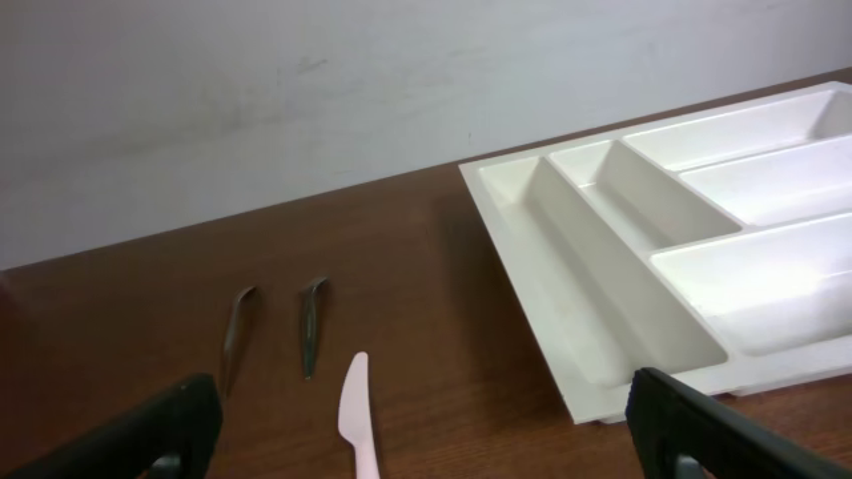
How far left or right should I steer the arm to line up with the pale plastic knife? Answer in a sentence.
It's 5.0 cm to the left.

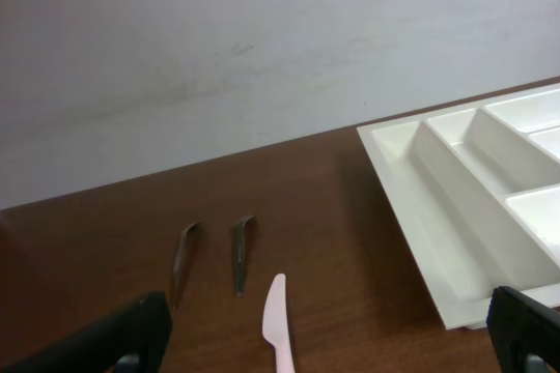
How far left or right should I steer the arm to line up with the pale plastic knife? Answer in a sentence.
It's 5.0 cm to the left.

